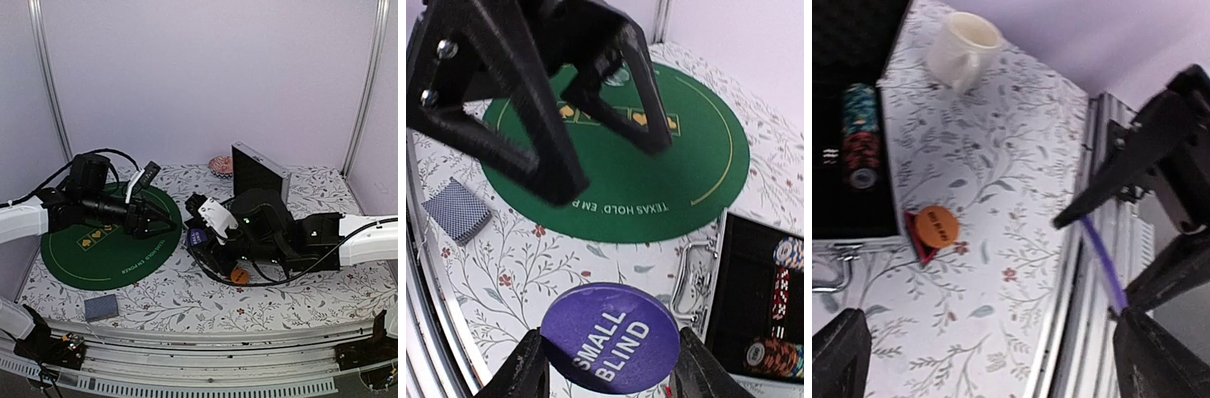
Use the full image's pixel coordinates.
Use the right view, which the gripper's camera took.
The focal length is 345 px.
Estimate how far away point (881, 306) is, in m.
0.285
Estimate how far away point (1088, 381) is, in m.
0.321
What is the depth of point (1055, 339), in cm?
34.2
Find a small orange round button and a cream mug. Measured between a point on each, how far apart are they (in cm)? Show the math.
Small orange round button: pixel (937, 226), depth ≈ 34.9 cm
Cream mug: pixel (963, 46), depth ≈ 46.3 cm
Gap across the image ≈ 22.6 cm
Depth gap = 46.3 - 34.9 = 11.4 cm
Straight-line distance = sqrt(gap across the image^2 + depth gap^2) = sqrt(22.6^2 + 11.4^2) = 25.3 cm
